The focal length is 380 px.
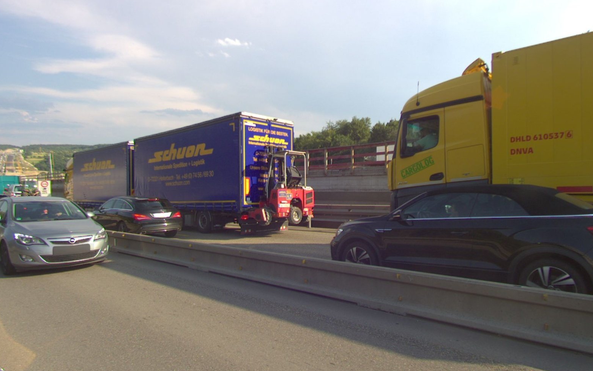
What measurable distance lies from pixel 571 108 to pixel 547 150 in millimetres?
745

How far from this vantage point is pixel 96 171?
68.4 ft

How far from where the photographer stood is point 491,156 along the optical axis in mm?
7226

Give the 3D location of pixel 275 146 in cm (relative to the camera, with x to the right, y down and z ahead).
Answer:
(-79, -138, 1379)

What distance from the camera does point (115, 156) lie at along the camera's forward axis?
19.1 metres

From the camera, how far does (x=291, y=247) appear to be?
33.6 feet

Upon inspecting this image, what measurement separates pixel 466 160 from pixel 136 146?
1452cm

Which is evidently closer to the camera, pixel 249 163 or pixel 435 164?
pixel 435 164

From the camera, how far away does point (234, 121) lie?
41.6 ft

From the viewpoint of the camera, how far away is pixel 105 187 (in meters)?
20.0

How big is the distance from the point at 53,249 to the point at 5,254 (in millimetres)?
772

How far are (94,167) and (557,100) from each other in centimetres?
2142

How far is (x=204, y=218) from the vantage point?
45.9 feet

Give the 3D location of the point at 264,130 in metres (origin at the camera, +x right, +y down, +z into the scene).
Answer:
(-1.11, -1.82, 13.01)

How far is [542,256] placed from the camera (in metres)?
4.29

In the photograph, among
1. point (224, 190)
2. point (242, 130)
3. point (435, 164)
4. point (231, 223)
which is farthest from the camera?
point (231, 223)

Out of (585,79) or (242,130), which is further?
(242,130)

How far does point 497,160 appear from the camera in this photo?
7.08 meters

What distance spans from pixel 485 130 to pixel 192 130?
10514 mm

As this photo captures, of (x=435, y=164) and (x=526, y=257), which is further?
(x=435, y=164)

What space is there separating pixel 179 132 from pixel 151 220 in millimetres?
4948

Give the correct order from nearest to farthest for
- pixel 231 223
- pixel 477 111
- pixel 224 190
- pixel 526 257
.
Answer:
pixel 526 257 < pixel 477 111 < pixel 224 190 < pixel 231 223

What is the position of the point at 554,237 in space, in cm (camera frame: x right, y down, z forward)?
(291, 57, 424)
